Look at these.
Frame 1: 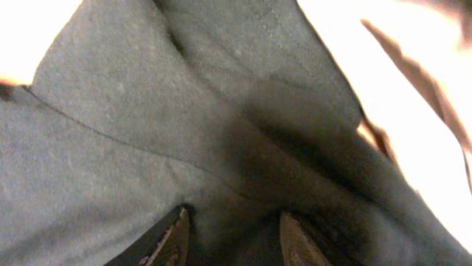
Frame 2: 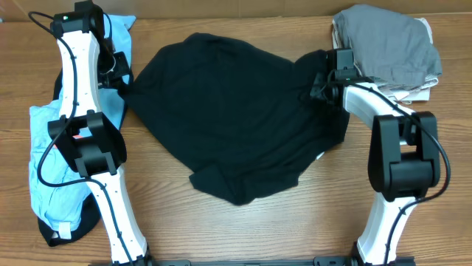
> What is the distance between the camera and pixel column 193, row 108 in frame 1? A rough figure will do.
In camera coordinates, pixel column 193, row 108 in frame 1 has a depth of 10 centimetres.
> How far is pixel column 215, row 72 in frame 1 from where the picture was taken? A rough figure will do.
Pixel column 215, row 72 in frame 1 is at a depth of 10 centimetres.
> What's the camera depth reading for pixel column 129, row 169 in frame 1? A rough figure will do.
Pixel column 129, row 169 in frame 1 is at a depth of 10 centimetres.
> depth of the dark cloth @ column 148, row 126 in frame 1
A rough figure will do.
The depth of the dark cloth @ column 148, row 126 in frame 1 is 10 centimetres.
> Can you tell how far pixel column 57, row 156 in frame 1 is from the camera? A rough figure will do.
The depth of pixel column 57, row 156 in frame 1 is 11 centimetres.
